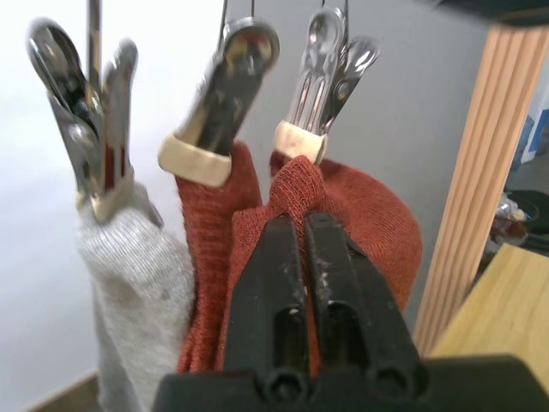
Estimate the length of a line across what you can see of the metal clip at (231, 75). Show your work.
Physical span ≈ 5.6 cm
Edges: (187, 179), (256, 19)
Span in the image = √((256 − 187)² + (179 − 19)²) = 174 px
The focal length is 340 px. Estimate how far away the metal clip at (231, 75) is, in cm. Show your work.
Distance from the camera = focal length × physical span ÷ span in the image = 340 × 5.6 ÷ 174 = 10.9 cm
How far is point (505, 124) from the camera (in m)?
0.353
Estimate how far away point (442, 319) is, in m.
0.519
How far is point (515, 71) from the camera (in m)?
0.329
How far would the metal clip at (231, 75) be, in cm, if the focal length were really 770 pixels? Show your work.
Distance from the camera = focal length × physical span ÷ span in the image = 770 × 5.6 ÷ 174 = 24.8 cm
